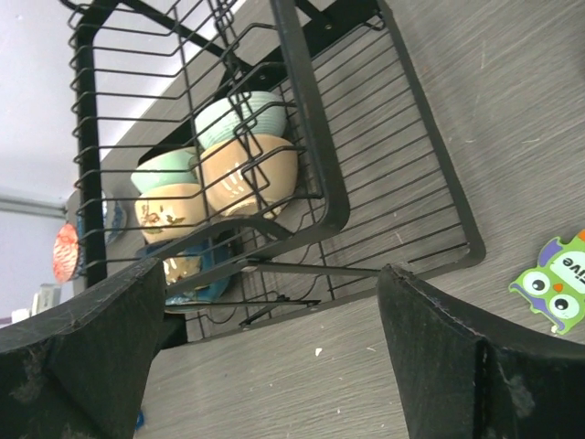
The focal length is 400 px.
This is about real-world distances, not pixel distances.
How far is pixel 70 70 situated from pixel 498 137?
64.6cm

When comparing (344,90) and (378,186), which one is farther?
(344,90)

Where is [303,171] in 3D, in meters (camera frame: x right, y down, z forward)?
(0.013, -0.057, 0.474)

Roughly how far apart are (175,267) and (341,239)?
0.603ft

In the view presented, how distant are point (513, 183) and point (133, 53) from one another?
59.8cm

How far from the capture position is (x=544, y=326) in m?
0.311

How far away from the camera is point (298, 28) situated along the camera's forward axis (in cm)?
19.4

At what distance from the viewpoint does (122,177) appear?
763 mm

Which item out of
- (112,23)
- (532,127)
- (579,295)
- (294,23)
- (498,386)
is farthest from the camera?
(112,23)

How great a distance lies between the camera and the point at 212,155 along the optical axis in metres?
0.414

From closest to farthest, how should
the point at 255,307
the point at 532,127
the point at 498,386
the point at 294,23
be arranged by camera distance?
the point at 498,386 < the point at 294,23 < the point at 532,127 < the point at 255,307

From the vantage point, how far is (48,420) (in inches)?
2.80

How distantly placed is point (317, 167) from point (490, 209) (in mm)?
243

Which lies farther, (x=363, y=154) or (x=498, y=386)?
(x=363, y=154)

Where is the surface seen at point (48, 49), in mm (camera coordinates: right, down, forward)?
(-379, -264, 599)

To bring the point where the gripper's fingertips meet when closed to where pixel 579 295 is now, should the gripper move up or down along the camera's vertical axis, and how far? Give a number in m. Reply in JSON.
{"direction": "down", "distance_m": 0.034}

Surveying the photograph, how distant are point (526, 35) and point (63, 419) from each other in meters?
0.417

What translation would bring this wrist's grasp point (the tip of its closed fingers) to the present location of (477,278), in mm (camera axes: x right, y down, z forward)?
(168, 31, 196)

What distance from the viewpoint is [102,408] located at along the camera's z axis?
9.4cm

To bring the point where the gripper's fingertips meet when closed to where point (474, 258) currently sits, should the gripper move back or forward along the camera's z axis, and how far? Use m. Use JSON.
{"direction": "forward", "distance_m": 0.195}

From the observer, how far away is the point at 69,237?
0.759 meters

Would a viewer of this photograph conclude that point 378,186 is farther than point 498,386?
Yes

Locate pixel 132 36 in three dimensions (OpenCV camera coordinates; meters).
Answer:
(-0.253, -0.291, 0.618)

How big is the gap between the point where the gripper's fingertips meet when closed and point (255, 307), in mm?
363

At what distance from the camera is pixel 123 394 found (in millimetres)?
106

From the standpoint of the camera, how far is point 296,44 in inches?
7.35

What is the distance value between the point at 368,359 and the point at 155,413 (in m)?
0.390
